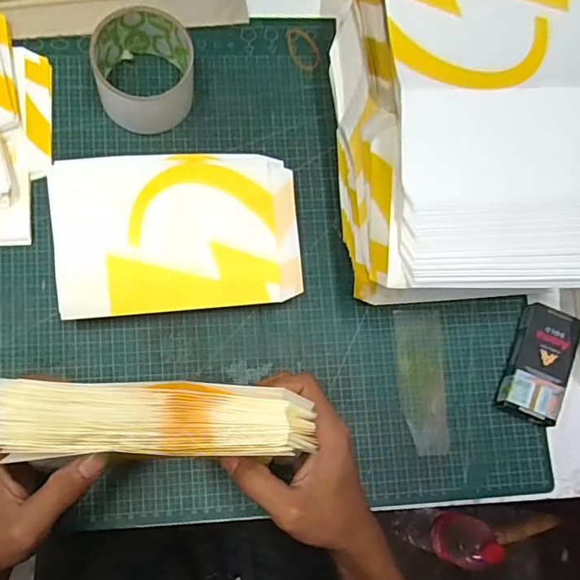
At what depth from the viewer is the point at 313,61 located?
51.5 cm

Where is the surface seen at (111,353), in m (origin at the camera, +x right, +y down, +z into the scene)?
(-0.148, 0.054, 0.393)

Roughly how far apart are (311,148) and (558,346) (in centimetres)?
27.5

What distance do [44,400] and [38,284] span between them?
15.7 centimetres

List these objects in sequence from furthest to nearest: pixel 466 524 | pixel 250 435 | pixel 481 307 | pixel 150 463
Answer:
pixel 466 524 → pixel 481 307 → pixel 150 463 → pixel 250 435

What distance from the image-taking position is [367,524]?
0.33 m

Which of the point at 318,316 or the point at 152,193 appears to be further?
the point at 318,316

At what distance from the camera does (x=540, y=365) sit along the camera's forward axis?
0.45 meters

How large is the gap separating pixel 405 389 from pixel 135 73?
368 mm

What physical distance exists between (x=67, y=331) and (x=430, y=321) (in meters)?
0.31

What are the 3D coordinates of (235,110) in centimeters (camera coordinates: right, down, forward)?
(-5.4, -15.5, 48.4)

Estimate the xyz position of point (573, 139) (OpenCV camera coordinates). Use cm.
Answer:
(19.3, -9.7, 40.2)

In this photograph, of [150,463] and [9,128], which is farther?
[9,128]

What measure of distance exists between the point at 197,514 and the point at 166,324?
15.7 cm

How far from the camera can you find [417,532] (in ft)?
3.26

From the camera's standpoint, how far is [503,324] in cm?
47.4

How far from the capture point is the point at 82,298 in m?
0.38

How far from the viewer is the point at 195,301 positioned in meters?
0.40

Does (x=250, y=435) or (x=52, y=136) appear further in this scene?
(x=52, y=136)

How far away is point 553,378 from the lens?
0.45m

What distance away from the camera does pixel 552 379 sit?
17.52 inches

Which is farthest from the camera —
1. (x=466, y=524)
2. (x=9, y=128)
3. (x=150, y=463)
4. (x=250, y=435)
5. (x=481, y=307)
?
(x=466, y=524)

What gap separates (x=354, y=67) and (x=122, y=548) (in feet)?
1.61
